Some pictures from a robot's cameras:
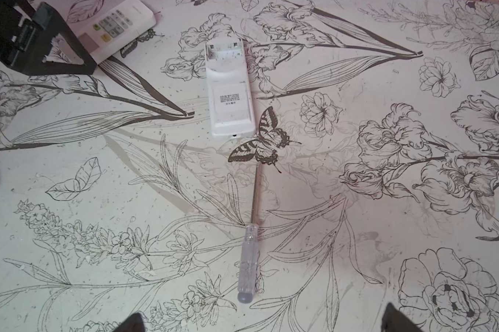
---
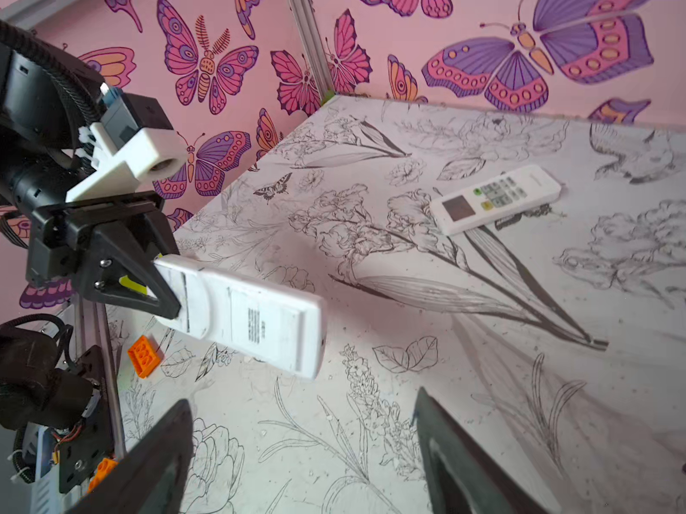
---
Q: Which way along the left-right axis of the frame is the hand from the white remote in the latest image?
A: left
